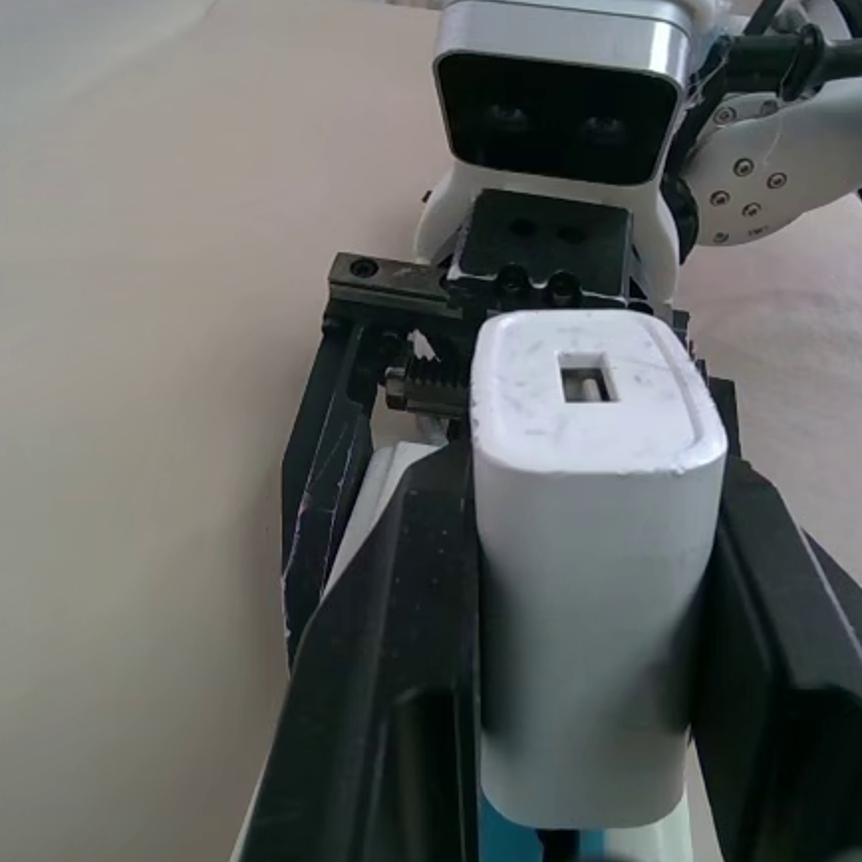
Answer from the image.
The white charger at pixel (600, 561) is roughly 2.0 cm across.
